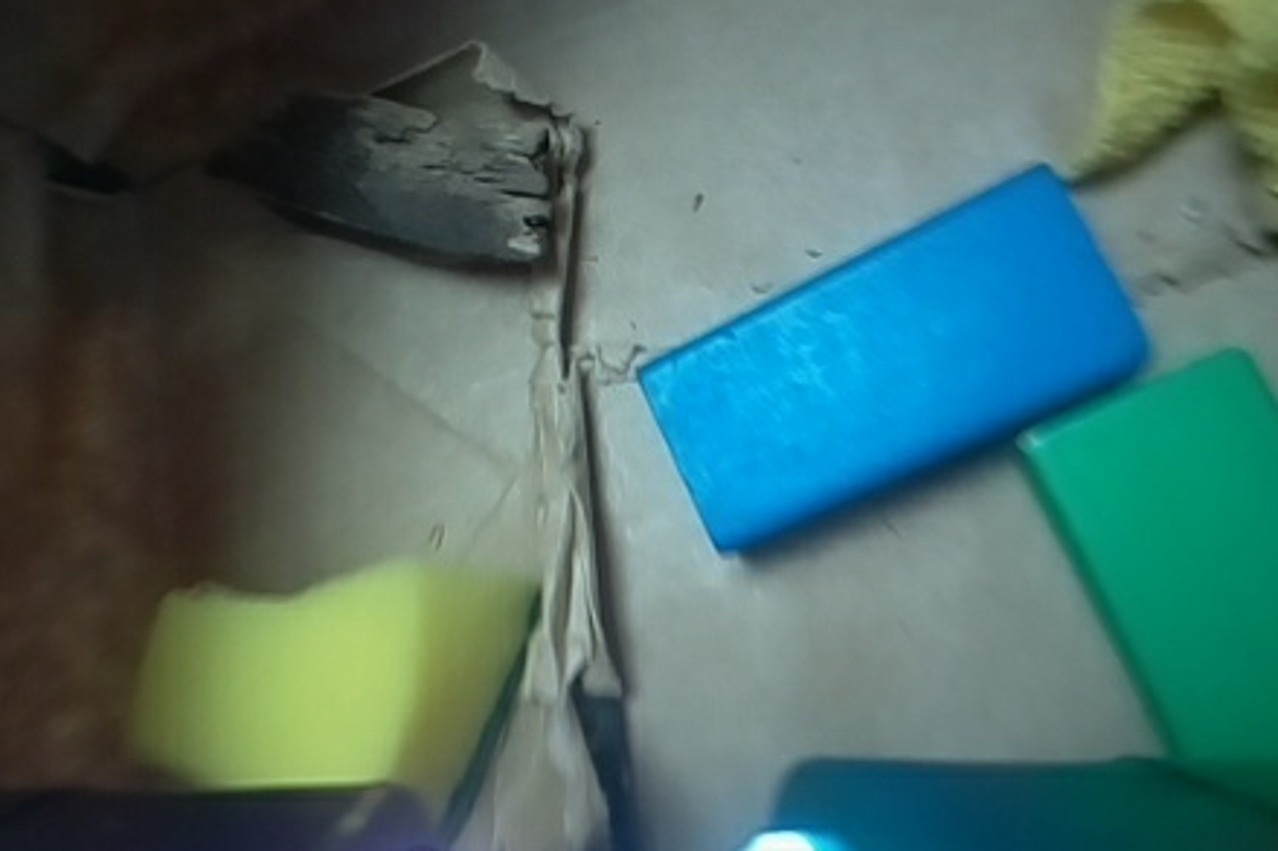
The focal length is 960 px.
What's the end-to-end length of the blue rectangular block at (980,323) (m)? about 0.057m
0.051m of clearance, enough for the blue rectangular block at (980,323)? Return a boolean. true
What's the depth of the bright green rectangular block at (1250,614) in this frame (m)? about 0.106m
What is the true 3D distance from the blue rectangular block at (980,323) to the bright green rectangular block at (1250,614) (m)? about 0.046m
